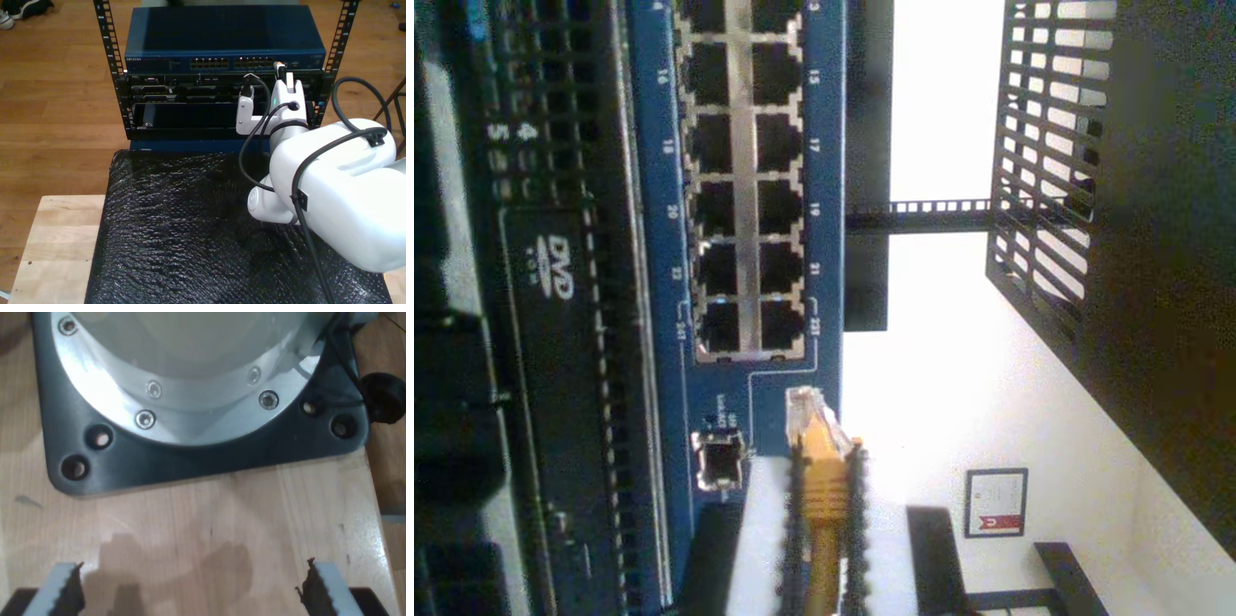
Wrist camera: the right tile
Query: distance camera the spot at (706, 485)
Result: 19.3 cm
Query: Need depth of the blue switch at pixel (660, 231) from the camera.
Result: 17.0 cm
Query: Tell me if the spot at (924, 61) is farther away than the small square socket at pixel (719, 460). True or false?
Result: True
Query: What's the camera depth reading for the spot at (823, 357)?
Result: 18.5 cm
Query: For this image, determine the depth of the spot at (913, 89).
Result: 227.4 cm
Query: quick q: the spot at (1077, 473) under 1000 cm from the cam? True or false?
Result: True
